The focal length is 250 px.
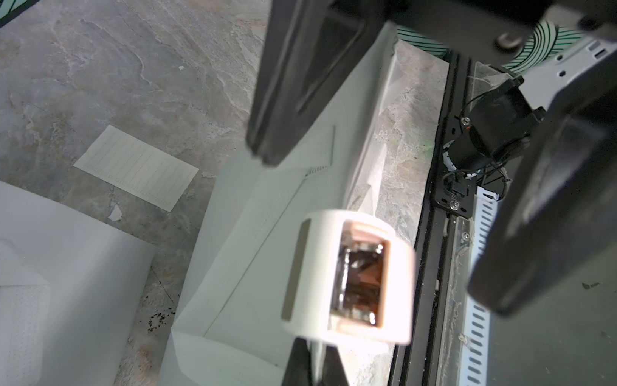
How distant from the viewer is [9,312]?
0.160 metres

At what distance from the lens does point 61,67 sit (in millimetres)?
389

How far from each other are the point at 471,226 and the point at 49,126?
2.069 ft

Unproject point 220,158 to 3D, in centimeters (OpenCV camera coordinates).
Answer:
(-12.9, -4.7, 38.0)

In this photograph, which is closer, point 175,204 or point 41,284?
point 41,284

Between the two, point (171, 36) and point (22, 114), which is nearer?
point (22, 114)

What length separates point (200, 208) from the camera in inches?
13.65

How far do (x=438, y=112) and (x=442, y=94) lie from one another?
0.051 metres

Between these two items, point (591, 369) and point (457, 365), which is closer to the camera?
point (457, 365)

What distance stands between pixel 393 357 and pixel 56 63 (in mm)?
622

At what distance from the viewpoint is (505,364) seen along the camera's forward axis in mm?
335

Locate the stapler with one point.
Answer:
(349, 276)

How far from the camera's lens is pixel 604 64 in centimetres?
7.7

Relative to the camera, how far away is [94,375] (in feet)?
0.735

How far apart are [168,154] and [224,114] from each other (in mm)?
103

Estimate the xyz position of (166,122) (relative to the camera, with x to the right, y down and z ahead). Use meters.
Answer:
(-0.211, -0.098, 0.386)

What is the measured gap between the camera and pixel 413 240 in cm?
38.2

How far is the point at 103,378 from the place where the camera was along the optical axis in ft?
0.774
